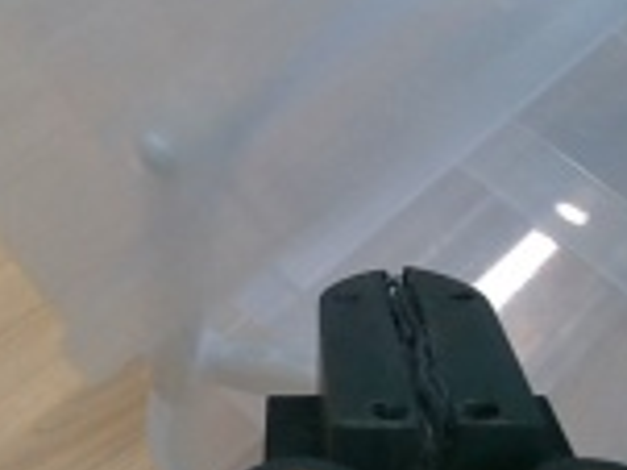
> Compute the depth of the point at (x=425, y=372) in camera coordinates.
I'd estimate 9.2 centimetres.
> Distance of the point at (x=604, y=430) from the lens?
Maybe 33.2 centimetres.
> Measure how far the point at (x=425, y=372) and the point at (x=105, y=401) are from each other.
approx 26.2 centimetres
